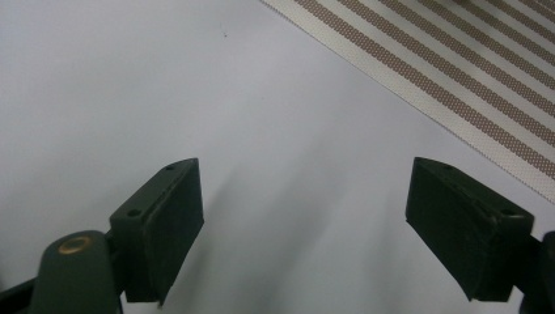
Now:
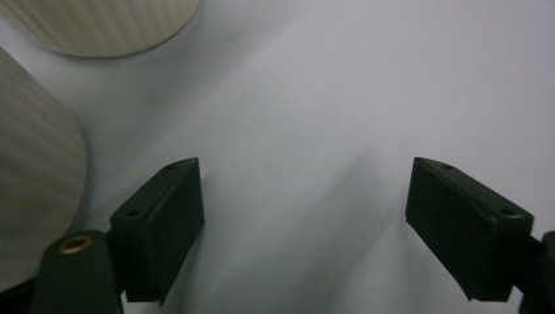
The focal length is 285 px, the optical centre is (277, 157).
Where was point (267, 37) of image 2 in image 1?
out of view
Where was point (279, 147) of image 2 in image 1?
out of view
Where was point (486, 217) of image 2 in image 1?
on the gripper
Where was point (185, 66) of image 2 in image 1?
out of view
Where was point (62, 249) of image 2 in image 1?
on the gripper
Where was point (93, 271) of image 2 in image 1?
on the gripper
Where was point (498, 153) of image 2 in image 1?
out of view
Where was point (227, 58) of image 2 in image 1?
out of view
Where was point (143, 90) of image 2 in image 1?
out of view
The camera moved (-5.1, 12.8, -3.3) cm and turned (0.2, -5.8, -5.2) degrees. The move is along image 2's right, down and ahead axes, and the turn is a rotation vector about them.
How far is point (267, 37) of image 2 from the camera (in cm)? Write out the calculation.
Same point in image 1: out of view, so can't triangulate
Depth by eye ≈ 13.7 cm
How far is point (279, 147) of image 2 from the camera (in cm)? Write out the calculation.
Same point in image 1: out of view, so can't triangulate
Depth by eye ≈ 11.8 cm
